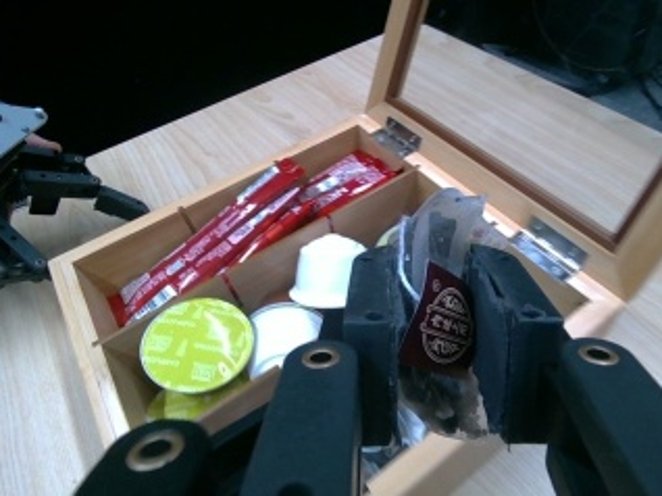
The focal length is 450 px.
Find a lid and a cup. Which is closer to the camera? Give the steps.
Lid: pixel (196, 349), depth: about 22.5 cm
Cup: pixel (327, 255), depth: about 25.4 cm
Compare the depths: 22.5 < 25.4
Closer: lid
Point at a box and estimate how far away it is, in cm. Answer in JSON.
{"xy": [594, 267], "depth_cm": 23.0}
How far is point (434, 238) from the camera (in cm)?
11.3
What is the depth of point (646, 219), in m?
0.21
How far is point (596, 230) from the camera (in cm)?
22.9
